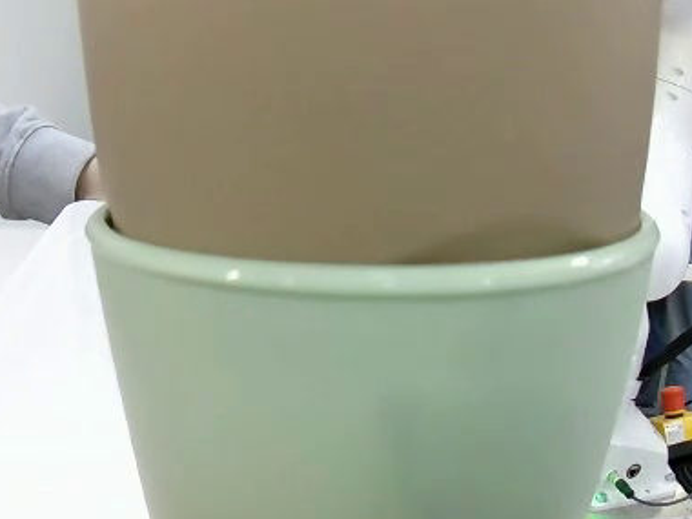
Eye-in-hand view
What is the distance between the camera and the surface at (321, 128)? 2.4 in
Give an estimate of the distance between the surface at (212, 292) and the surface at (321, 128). 0.8 in
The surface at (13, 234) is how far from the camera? 58.1 in
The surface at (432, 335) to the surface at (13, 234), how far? 64.3 in
